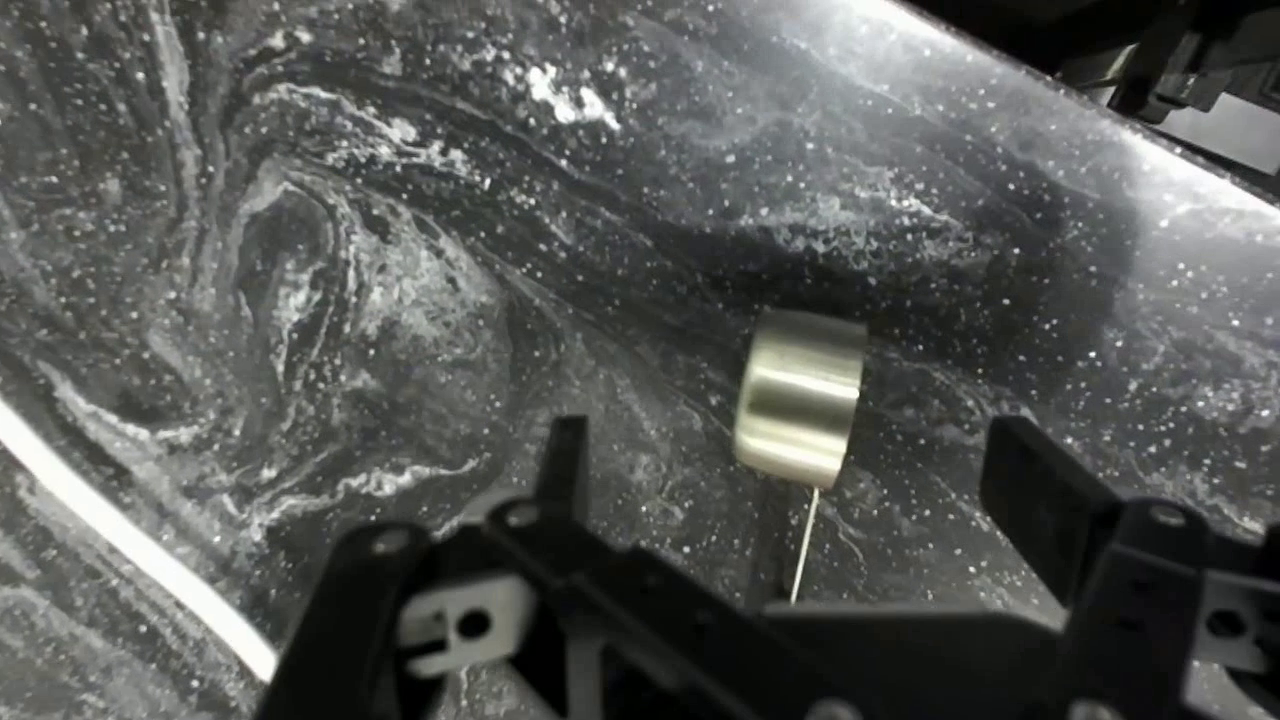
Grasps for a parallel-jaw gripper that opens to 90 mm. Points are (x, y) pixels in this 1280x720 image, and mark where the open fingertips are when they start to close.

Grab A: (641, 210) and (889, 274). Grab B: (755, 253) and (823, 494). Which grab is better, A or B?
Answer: B

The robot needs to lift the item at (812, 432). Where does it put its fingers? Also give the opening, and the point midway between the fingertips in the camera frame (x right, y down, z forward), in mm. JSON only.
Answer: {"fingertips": [[706, 351], [890, 392]], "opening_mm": 48, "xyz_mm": [39, 3, 190]}

